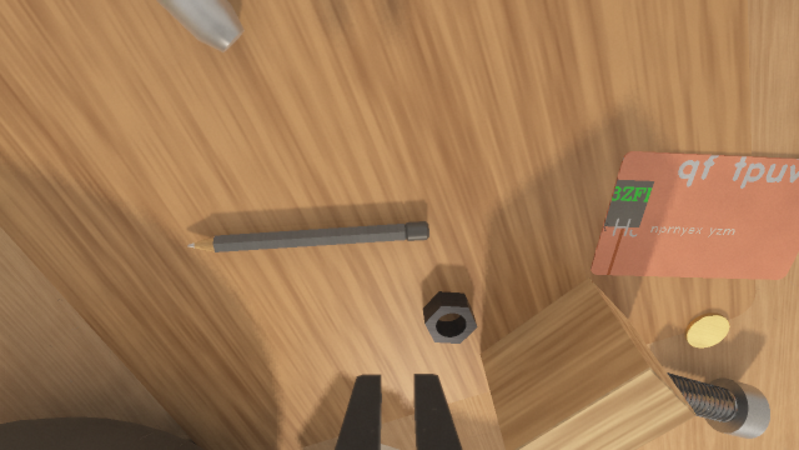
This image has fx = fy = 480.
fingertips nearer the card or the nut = nut
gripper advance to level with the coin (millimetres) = 66
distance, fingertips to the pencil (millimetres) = 66
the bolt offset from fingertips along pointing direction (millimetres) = 51
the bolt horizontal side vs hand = right
